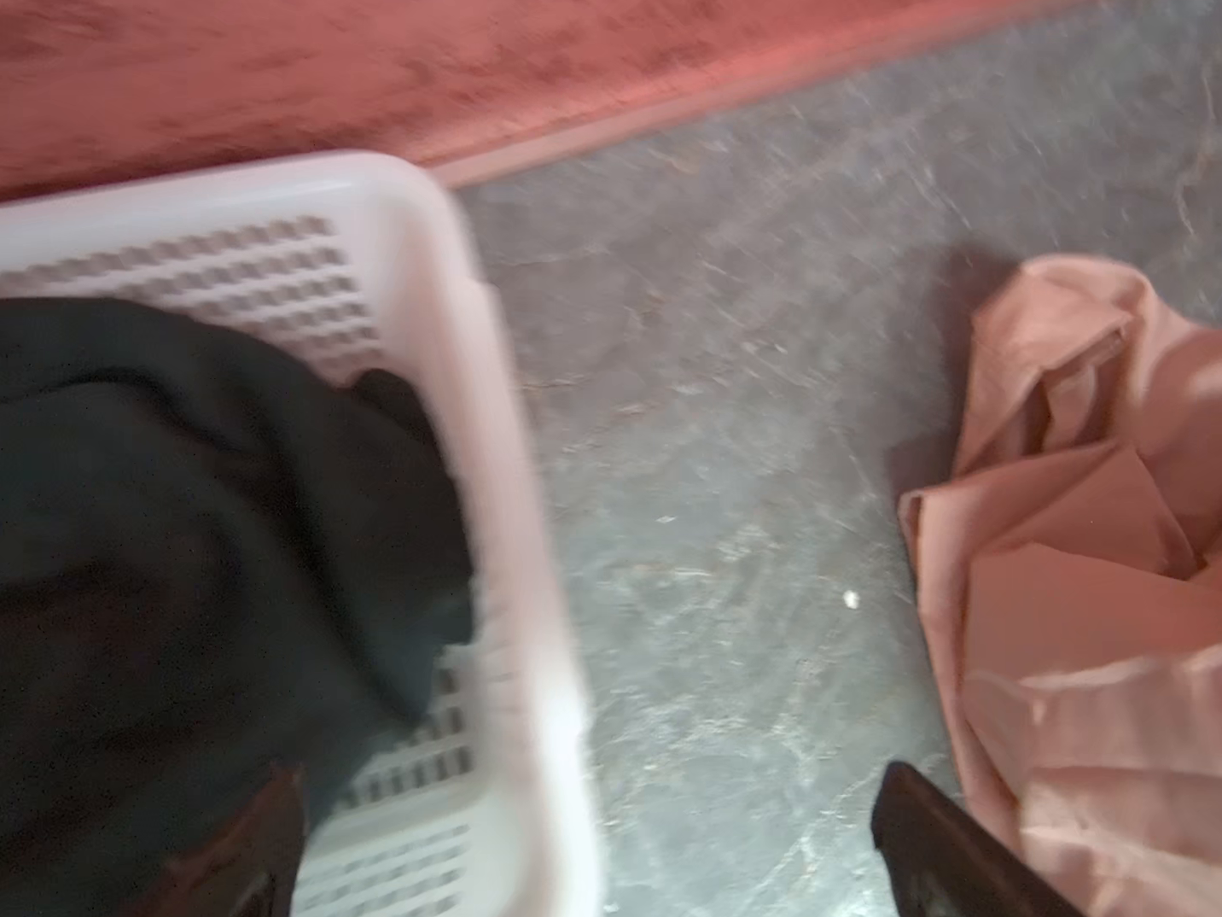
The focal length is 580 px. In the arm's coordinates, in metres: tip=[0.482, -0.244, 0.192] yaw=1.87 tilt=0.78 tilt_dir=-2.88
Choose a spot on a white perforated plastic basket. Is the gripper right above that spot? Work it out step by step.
White perforated plastic basket: at (309, 251)
Spot straight below the gripper: (572, 743)
Offset right in the picture ≈ -0.108 m
Offset up in the picture ≈ 0.172 m
Picture right, in the arm's axes = (cos(yaw), sin(yaw)) = (cos(1.87), sin(1.87)) = (-0.295, 0.956)
Picture up, in the arm's axes = (-sin(yaw), cos(yaw)) = (-0.956, -0.295)
Move = offset right × picture right + offset up × picture up = -0.108 × (-0.295, 0.956) + 0.172 × (-0.956, -0.295) = (-0.133, -0.154) m
Goal = tip + move = (0.482, -0.244) + (-0.133, -0.154) = (0.349, -0.398) m
Distance to move = √((-0.133)² + (-0.154)²) = 0.203 m
Lined up (within 0.02 m)? 0.203 ≥ 0.02, so no
